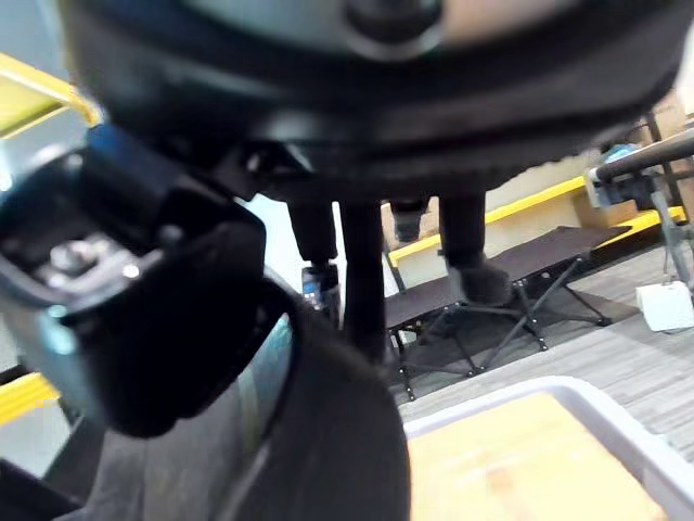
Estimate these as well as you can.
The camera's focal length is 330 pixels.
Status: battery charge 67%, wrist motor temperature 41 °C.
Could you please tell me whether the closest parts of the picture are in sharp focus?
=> No, the dark parts closest to the camera look blurry.
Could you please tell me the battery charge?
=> It is 67%.
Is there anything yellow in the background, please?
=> Yes, there are yellow beams in the background.
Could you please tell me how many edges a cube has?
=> A cube has 12 edges.
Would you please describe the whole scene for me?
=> Large black mechanical parts, probably belonging to the gripper or robot, fill much of the view up close. Behind them is an indoor space with a grey floor, a dark folding cot and yellow beams. A pale-rimmed container with a light orange-tan surface inside sits at the lower right.
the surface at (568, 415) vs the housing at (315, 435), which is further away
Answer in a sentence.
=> The surface at (568, 415) is the farther one.
